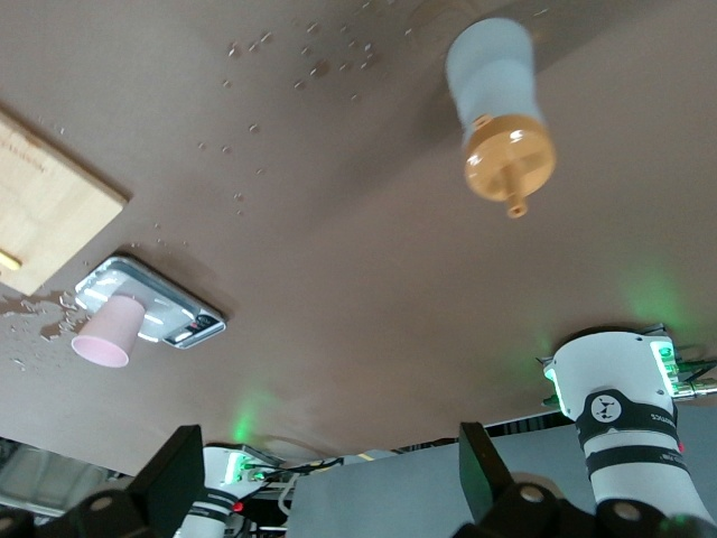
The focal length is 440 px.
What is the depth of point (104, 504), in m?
0.102
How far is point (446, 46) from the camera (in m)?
0.369
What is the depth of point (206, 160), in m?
0.488
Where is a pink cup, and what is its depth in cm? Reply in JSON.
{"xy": [105, 341], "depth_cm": 57.0}
